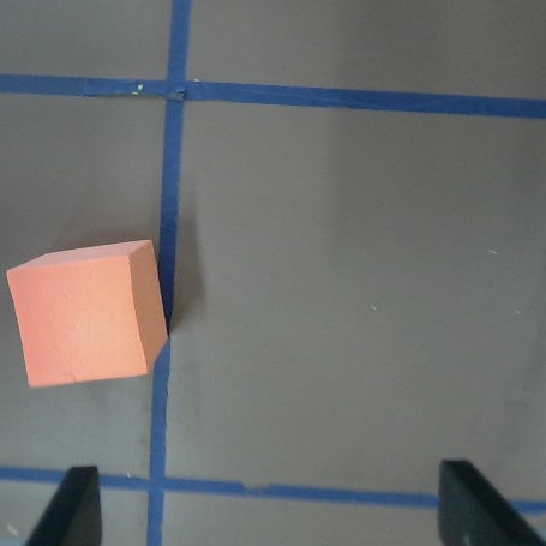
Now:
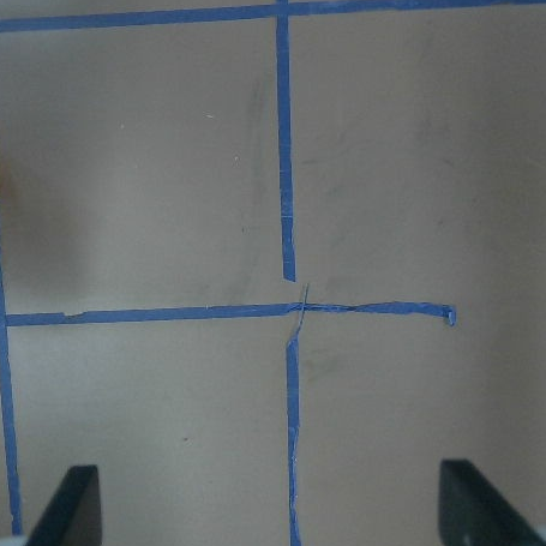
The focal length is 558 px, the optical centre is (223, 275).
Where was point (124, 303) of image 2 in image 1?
[327, 480]
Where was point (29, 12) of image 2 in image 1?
[254, 75]
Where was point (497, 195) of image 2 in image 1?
out of view
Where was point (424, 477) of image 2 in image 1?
out of view
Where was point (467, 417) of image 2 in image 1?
out of view
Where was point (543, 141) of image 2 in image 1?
out of view
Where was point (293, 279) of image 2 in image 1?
out of view
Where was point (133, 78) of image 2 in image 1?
[393, 188]
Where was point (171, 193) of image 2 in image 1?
[416, 349]
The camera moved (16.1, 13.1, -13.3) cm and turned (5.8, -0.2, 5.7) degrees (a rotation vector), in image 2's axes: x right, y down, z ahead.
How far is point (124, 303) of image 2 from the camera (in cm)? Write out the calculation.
Same point in image 1: (327, 480)
Lens distortion: small
With the camera's turn undone = (327, 480) rotated by (-5.8, 0.2, -5.7) degrees = (357, 535)
Disparity in x = 357 - 124 = 233 px
Pixels from centre = 357 - 223 = 134 px
Depth = (focal length · move right - pixels from centre · move ahead) / disparity = (558 · 16.1 - 134 · (-13.3)) / 233 = (8983.8 - (-1782.2)) / 233 = 10766 / 233 = 46.2 cm
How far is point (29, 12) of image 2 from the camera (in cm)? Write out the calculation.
Same point in image 1: (254, 75)
Lens distortion: small
With the camera's turn undone = (254, 75) rotated by (-5.8, 0.2, -5.7) degrees = (238, 135)
Disparity in x = 238 - 29 = 209 px
Pixels from centre = 238 - 223 = 15 px
Depth = (focal length · move right - pixels from centre · move ahead) / disparity = (558 · 16.1 - 15 · (-13.3)) / 209 = (8983.8 - (-199.5)) / 209 = 9183.3 / 209 = 43.9 cm
